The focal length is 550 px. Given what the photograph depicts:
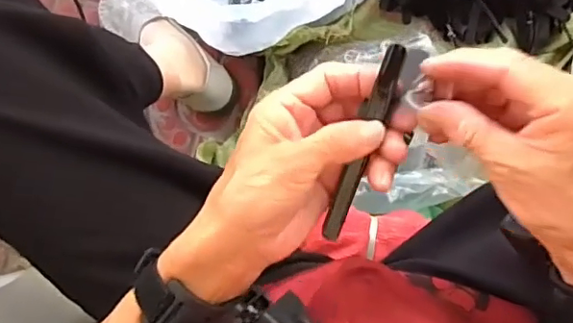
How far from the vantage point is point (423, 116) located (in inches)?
10.82

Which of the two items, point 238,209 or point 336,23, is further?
point 336,23

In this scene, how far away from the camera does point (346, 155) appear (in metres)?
0.277

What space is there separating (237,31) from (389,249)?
1.006 ft

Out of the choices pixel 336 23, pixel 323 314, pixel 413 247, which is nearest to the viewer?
pixel 323 314

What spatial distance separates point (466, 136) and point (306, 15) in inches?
15.75

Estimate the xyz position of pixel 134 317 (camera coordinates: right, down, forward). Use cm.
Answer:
(-8.2, 8.4, 29.5)

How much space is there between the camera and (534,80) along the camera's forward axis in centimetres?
24.2

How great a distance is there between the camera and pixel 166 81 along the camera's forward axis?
0.592 m

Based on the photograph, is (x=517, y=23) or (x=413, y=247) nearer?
(x=413, y=247)

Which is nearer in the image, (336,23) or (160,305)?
(160,305)

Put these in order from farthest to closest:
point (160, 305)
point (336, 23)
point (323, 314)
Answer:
point (336, 23), point (323, 314), point (160, 305)

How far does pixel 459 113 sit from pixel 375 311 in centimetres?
13.8

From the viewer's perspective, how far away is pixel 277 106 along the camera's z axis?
29.0cm

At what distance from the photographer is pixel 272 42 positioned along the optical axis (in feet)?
2.150

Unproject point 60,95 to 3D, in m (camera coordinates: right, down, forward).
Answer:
(-0.163, -0.047, 0.394)

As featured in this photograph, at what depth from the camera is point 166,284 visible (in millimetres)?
287

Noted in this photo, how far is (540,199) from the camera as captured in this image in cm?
25.7

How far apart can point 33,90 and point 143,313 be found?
0.615 ft

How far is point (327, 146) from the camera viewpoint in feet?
0.894

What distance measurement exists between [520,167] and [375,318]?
0.134 metres

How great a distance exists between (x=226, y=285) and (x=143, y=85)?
0.935ft

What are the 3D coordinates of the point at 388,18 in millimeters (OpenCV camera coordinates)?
(128, -179, 683)
